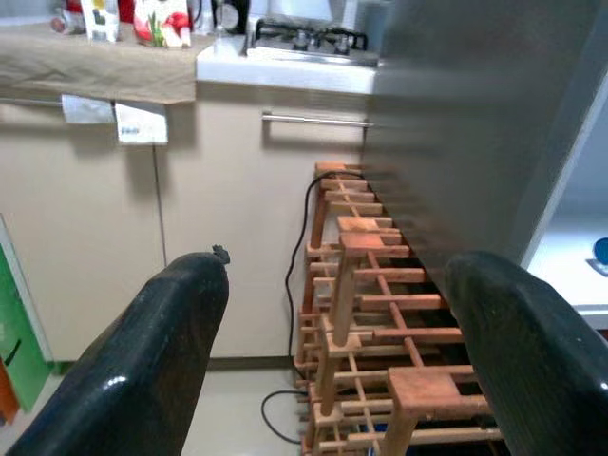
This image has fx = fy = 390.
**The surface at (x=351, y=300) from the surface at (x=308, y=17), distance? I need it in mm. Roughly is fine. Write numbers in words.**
six hundred forty-three millimetres

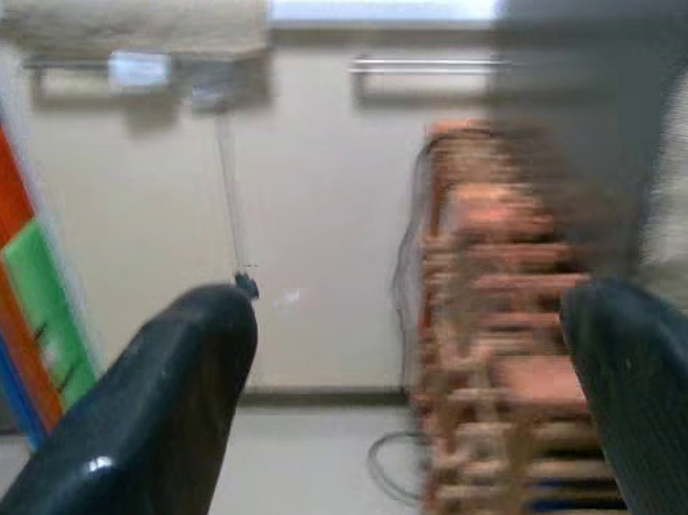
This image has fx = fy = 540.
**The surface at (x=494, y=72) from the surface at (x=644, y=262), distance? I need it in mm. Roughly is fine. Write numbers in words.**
four hundred seventeen millimetres

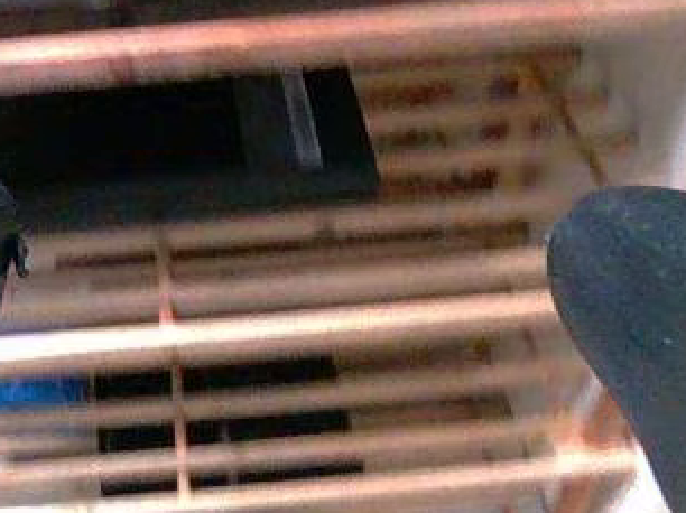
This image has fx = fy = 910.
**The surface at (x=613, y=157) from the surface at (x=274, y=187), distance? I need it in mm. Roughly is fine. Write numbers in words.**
two hundred twelve millimetres

